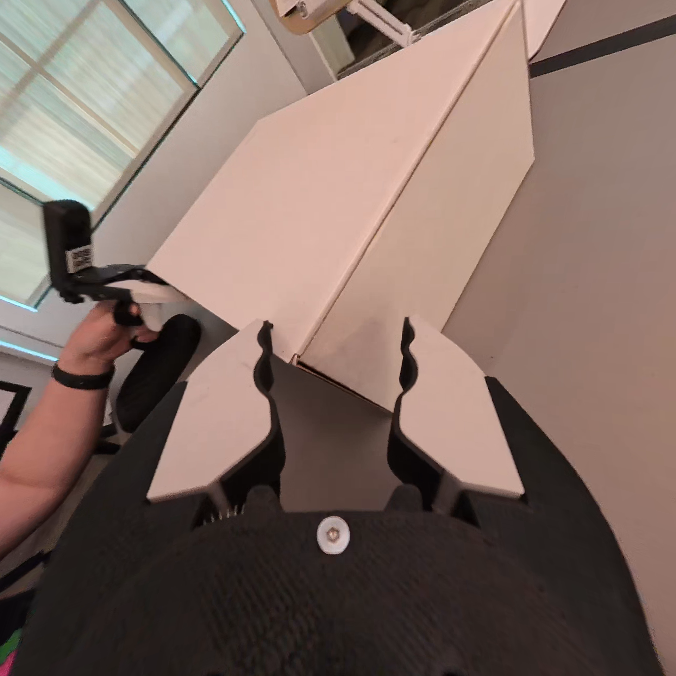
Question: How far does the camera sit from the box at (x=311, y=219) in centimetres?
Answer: Approx. 17.0 centimeters.

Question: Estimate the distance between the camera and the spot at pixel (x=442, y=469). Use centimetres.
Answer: Approx. 6.4 centimeters.

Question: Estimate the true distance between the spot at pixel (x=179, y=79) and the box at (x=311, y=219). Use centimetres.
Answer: Approx. 328.2 centimeters.

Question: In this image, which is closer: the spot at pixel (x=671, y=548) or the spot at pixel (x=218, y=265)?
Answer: The spot at pixel (x=671, y=548).

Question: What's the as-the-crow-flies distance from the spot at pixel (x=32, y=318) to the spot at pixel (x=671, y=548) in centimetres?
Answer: Approx. 312.2 centimeters.

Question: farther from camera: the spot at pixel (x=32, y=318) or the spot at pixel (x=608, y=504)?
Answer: The spot at pixel (x=32, y=318).

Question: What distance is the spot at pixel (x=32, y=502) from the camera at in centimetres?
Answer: Approx. 40.2 centimeters.

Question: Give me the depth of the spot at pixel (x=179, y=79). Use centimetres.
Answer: Approx. 235.4 centimeters.

